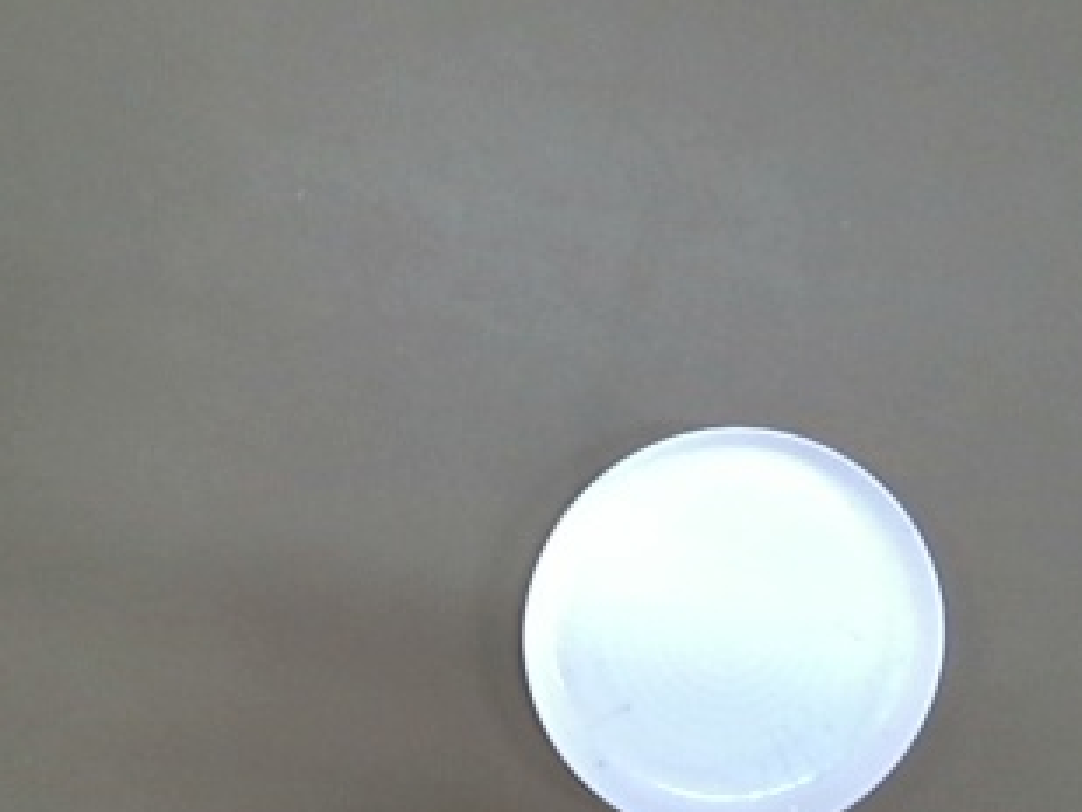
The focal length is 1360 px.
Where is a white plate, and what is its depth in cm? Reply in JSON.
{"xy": [733, 635], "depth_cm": 60.6}
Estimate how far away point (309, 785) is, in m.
0.620
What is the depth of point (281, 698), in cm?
61.7
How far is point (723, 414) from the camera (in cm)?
60.3
